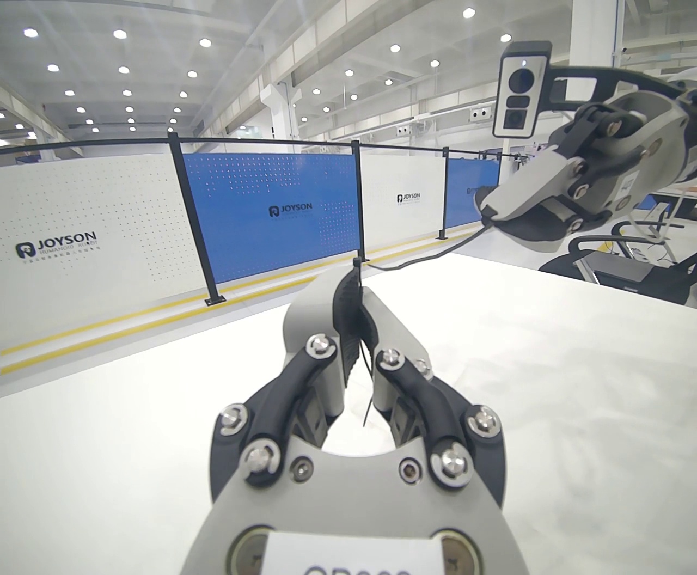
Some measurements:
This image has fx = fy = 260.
Q1. What's the distance to the spot at pixel [442, 124] from the camera position?
A1. About 5.28 m from the camera.

Q2. Kindly provide the distance between the spot at pixel [152, 102] and the spot at pixel [115, 257].
A2. About 5.33 m, straight-line.

Q3. Estimate how far from the lens the spot at pixel [115, 257] is.
A3. I'd estimate 1.53 m.

Q4. Are the camera and the spot at pixel [445, 75] separated by more than 9 m?
A4. No

Q5. Range to the spot at pixel [105, 479]?
A5. Approximately 0.20 m.

Q6. closer to camera: the spot at pixel [250, 16] or the spot at pixel [306, 108]?
A6. The spot at pixel [250, 16] is nearer.

